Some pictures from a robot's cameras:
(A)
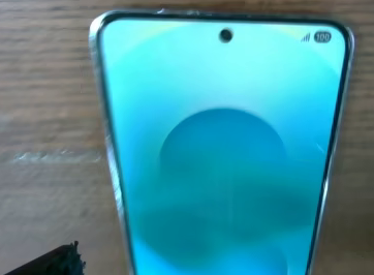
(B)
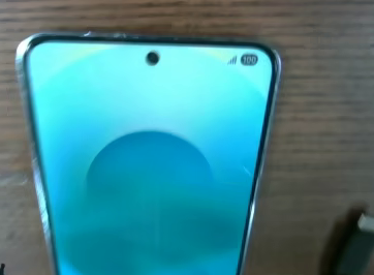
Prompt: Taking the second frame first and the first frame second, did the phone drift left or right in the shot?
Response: Right.

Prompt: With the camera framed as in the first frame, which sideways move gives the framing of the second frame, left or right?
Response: Right.

